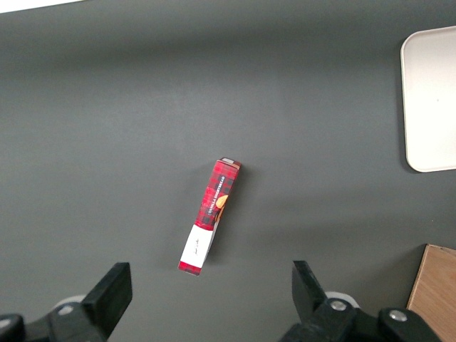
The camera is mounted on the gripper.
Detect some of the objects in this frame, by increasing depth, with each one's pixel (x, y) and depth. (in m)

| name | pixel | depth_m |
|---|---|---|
| red and white box | [225, 171] | 0.481 |
| brown wooden box | [432, 296] | 0.518 |
| white plastic tray | [428, 58] | 0.518 |

